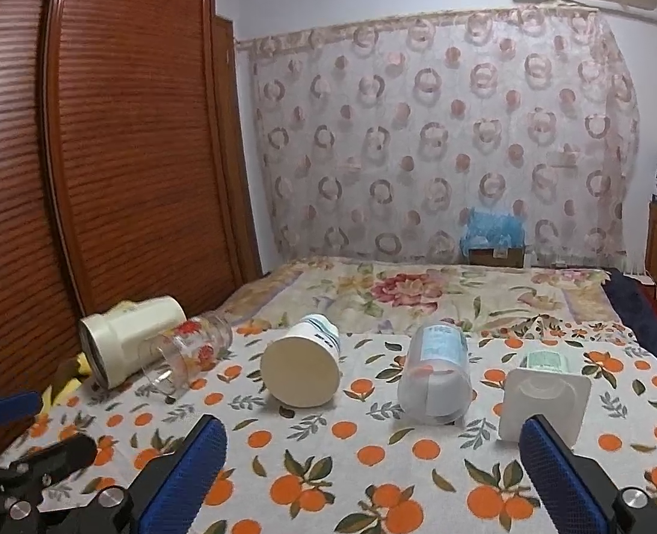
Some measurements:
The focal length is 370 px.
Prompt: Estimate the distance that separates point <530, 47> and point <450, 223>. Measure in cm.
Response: Around 117.8 cm.

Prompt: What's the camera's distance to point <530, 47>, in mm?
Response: Roughly 1572 mm.

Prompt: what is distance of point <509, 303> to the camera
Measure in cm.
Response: Point <509, 303> sits about 106.0 cm away.

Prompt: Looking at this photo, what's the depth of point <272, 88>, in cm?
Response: Looks like 220.8 cm.

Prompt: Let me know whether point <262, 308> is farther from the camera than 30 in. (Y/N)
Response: Y.

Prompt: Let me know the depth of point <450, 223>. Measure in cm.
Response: It's 207.6 cm away.

